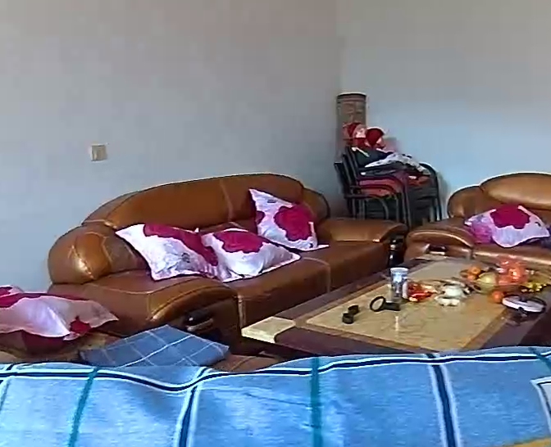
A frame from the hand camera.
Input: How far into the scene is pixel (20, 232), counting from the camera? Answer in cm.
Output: 235.3cm
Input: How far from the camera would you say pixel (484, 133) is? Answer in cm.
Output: 387.3cm
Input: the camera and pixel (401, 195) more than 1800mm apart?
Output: yes
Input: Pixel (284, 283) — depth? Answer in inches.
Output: 94.7in
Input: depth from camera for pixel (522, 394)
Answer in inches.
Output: 10.4in
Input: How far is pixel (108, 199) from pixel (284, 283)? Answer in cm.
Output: 114.1cm
